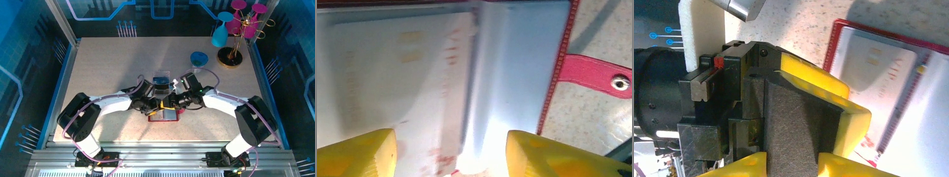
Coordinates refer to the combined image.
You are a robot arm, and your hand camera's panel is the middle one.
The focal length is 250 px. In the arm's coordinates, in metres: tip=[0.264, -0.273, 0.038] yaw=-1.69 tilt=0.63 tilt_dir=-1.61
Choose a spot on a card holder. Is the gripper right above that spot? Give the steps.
Card holder: pixel (415, 84)
Going straight down, the gripper lands at: (428, 119)
Error right in the image ≈ -0.004 m
Error up in the image ≈ 0.020 m
Image right, in the arm's axes = (cos(yaw), sin(yaw)) = (cos(-1.69), sin(-1.69)) = (-0.119, -0.993)
Image up, in the arm's axes = (-sin(yaw), cos(yaw)) = (0.993, -0.119)
Move = error right × image right + error up × image up = -0.004 × (-0.119, -0.993) + 0.020 × (0.993, -0.119) = (0.020, 0.002) m
Target = tip + move = (0.264, -0.273) + (0.020, 0.002) = (0.284, -0.271) m
Distance to move = √(0.020² + 0.002²) = 0.02010 m
Lined up (within 0.02 m)? 0.02010 ≥ 0.02, so no
